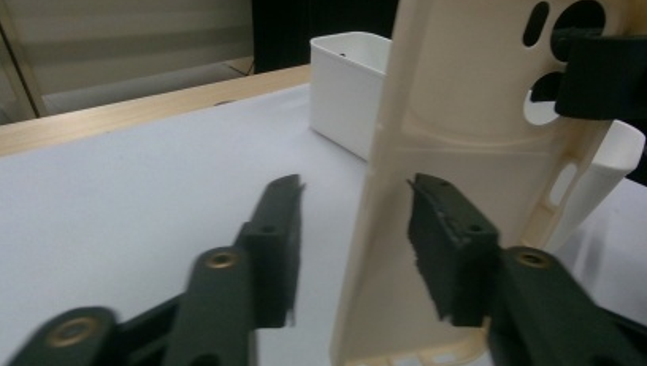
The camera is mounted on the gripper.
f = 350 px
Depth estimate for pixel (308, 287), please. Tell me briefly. 22.5 cm.
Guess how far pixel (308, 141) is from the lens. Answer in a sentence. It's 36.4 cm away.
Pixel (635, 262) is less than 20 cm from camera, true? No.
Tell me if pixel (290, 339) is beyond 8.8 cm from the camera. Yes.
